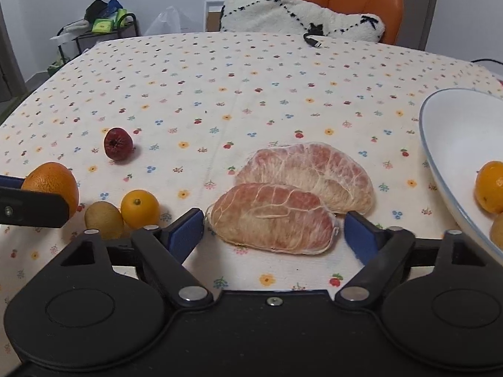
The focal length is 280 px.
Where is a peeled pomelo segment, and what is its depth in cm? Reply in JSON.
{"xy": [280, 218], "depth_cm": 14.8}
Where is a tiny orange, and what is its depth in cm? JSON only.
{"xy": [140, 208], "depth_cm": 14.4}
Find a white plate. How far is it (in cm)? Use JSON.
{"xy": [468, 128], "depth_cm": 21.5}
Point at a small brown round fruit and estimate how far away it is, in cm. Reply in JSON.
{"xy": [101, 216], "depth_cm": 13.3}
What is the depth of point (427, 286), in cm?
5.3
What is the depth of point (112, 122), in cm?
23.5
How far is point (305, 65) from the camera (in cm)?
32.2
